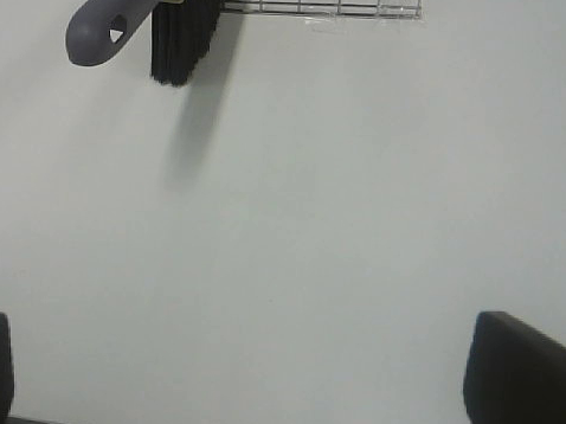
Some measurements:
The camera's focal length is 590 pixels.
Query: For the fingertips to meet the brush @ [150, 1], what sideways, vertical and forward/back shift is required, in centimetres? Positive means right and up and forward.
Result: [-4.9, 5.5, 29.3]
